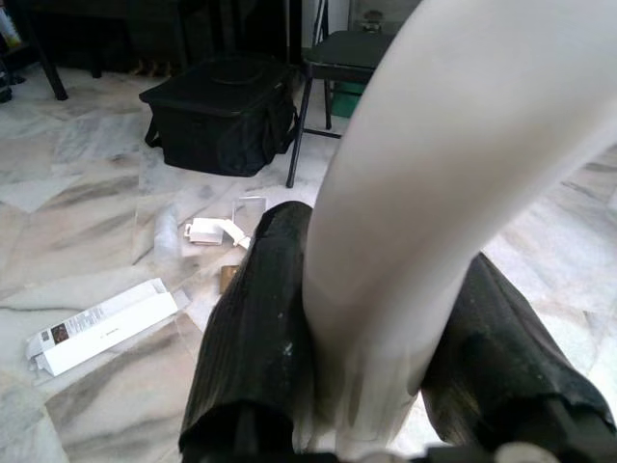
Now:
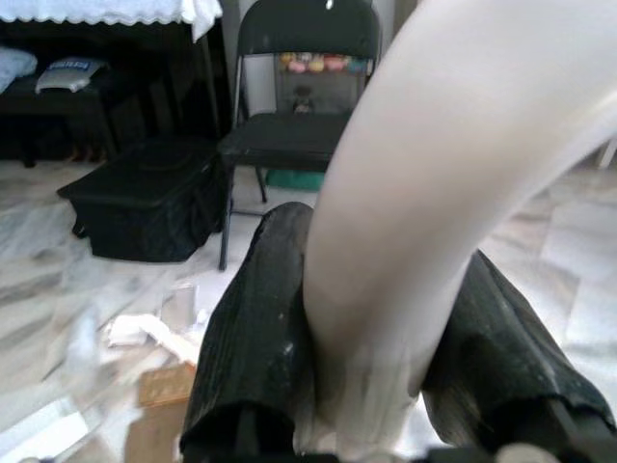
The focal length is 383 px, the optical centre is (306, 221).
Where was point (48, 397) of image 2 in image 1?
[140, 278]
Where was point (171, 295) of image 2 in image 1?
[242, 204]
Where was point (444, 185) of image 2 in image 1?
moved
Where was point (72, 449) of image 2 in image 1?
[167, 320]
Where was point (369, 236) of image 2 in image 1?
moved
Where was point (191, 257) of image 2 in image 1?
[258, 173]
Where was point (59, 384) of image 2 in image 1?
[148, 268]
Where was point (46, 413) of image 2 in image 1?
[143, 289]
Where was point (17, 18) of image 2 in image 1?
out of view
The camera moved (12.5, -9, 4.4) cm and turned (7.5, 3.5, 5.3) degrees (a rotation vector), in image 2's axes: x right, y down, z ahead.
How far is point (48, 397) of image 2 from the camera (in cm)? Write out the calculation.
In image 1: (140, 278)
Lens distortion: small
With the camera's turn undone = (140, 278) rotated by (-7.5, -3.5, -5.3) degrees = (114, 350)
Parallax in x = 114 − 48 = 66 px
Pixels from centre = 114 − 306 = -192 px
Depth = (focal length × move right − pixels from centre × move ahead) / parallax = (383 × 12.5 − (-192) × 4.4) / 66 = (4787.5 − (-844.8)) / 66 = 5632.3 / 66 = 85.3 cm
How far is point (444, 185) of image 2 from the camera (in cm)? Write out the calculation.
In image 1: it moved, so can't triangulate
Depth by eye ≈ 6.4 cm
